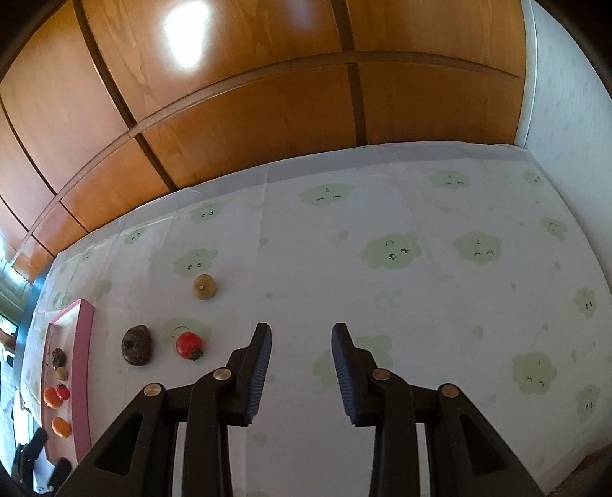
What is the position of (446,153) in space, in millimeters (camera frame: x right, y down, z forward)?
(242, -190, 305)

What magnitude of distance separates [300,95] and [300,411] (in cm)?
40.5

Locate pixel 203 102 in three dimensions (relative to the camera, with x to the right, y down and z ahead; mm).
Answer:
(-158, -267, 288)

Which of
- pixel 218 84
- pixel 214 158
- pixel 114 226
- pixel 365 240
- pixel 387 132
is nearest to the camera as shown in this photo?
pixel 365 240

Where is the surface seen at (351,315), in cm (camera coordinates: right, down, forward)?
(4.4, 4.3, 20.3)

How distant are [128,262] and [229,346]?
26.1 centimetres

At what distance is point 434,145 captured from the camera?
0.321 metres

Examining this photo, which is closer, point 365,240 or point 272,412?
point 272,412

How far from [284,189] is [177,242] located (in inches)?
6.86

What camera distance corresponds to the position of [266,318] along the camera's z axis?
0.716 ft

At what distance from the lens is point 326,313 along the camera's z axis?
0.208 metres

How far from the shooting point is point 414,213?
0.250 metres

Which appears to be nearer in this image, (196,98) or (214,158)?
(196,98)

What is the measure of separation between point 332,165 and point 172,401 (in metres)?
0.347

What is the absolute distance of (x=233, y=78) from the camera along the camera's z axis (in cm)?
26.1

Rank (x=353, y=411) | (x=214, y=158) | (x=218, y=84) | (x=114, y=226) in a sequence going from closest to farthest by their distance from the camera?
1. (x=353, y=411)
2. (x=218, y=84)
3. (x=214, y=158)
4. (x=114, y=226)

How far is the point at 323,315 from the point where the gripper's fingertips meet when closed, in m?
0.081

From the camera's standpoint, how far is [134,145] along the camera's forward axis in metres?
0.324

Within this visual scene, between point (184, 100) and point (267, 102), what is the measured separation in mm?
141

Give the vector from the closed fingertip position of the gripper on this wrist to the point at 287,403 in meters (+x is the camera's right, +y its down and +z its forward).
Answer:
(-0.013, 0.076, 0.040)

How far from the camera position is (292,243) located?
26.2cm

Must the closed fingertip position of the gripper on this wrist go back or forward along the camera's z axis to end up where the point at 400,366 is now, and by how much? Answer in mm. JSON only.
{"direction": "forward", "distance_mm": 39}

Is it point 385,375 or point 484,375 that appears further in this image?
point 484,375

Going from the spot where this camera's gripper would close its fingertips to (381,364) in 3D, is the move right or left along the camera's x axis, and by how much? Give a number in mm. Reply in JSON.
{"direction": "right", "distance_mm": 64}

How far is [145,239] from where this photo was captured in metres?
0.338

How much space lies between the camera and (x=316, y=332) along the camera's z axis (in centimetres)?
20.1

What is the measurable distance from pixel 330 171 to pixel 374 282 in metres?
0.190
